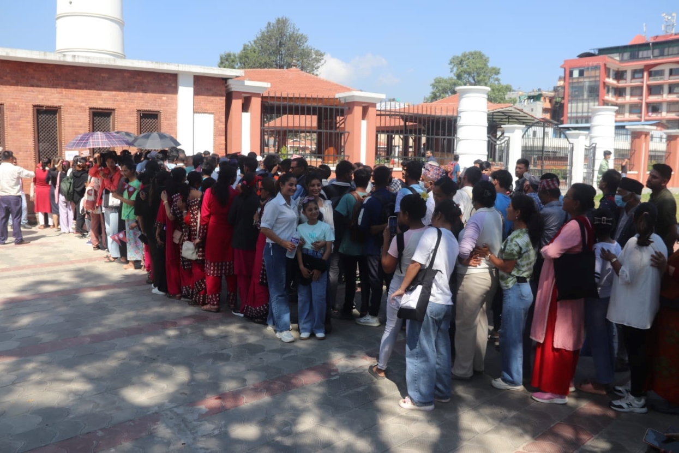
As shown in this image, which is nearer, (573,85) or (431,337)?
(431,337)

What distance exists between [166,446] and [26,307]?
4.13 meters

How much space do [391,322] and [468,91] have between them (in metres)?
11.2

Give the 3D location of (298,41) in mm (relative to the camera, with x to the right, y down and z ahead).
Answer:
(-4102, -18566, 57969)

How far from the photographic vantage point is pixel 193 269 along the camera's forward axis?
7113mm

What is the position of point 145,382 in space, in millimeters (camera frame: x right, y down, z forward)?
(-1661, 1337, 4945)

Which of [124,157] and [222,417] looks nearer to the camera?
[222,417]

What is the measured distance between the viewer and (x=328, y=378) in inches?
202

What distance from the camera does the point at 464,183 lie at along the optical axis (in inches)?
276

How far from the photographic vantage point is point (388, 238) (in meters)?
4.77

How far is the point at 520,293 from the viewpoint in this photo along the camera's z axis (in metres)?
4.76

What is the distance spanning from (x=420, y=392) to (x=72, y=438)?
2539 mm

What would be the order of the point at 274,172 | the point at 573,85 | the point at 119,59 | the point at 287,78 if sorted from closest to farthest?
the point at 274,172
the point at 119,59
the point at 287,78
the point at 573,85

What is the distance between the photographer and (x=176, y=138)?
16.2 metres

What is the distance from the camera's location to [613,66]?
68.4m

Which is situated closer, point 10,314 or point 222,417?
point 222,417

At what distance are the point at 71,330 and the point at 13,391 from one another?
5.02 ft

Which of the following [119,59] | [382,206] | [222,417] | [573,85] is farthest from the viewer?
[573,85]

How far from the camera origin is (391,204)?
6375 mm

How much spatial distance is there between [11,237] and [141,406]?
930 cm

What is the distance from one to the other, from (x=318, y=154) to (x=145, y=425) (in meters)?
16.5

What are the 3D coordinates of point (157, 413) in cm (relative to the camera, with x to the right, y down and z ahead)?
(-138, 143, 440)

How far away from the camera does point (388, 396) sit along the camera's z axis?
190 inches
